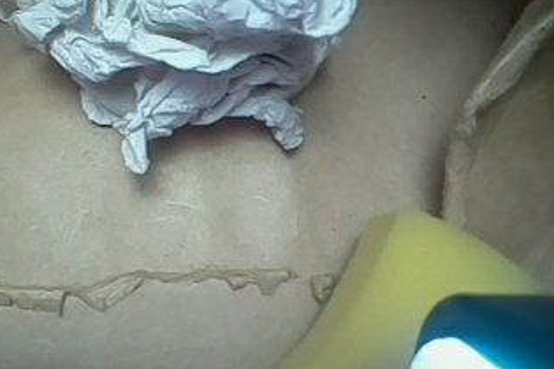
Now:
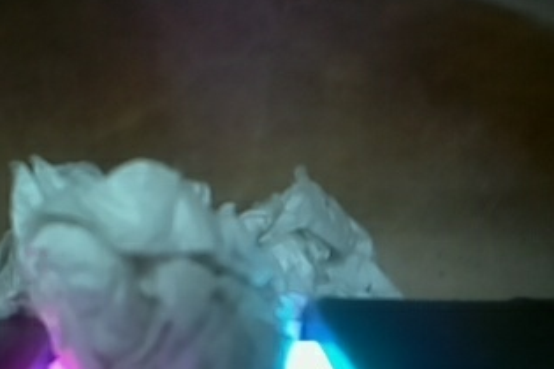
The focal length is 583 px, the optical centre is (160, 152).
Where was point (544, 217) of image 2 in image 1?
out of view
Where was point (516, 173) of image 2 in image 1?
out of view
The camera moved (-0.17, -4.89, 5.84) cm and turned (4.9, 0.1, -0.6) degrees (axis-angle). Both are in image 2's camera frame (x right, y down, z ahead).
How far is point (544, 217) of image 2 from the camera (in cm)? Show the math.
In image 1: out of view, so can't triangulate
Depth ≈ 8.4 cm
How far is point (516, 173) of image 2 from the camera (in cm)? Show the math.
In image 1: out of view, so can't triangulate
Depth ≈ 8.2 cm
